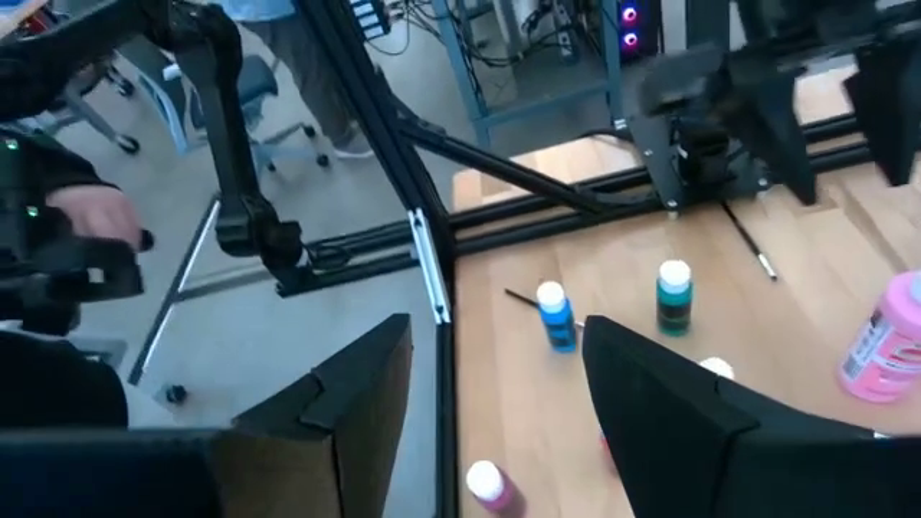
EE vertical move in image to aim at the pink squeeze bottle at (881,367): down
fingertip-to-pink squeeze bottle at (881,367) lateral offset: 33.1 cm to the right
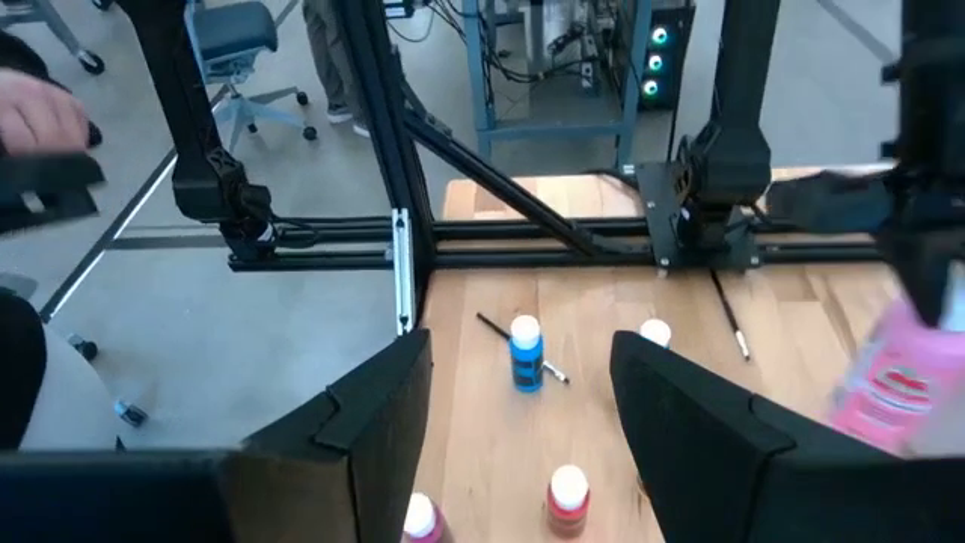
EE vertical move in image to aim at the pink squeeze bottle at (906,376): down
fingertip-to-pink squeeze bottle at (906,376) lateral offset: 25.4 cm to the right
